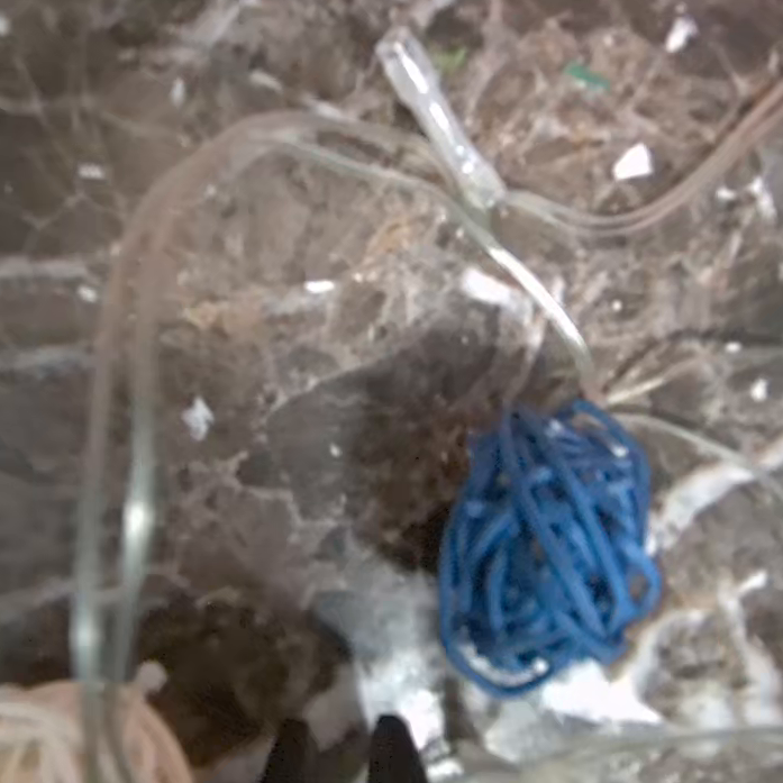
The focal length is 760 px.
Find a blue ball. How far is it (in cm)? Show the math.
Position in the image: (547, 571)
Opposite edges: (440, 559), (645, 538)
Size in pixels = sqrt((645 - 440)**2 + (559 - 538)**2) = 206 px
Actual size ~ 2.3 cm
Distance from the camera = focal length * actual size / size in pixels = 760 * 2.3 / 206 = 8.5 cm
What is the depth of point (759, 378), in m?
0.115
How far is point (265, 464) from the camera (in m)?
0.099
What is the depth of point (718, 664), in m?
0.112
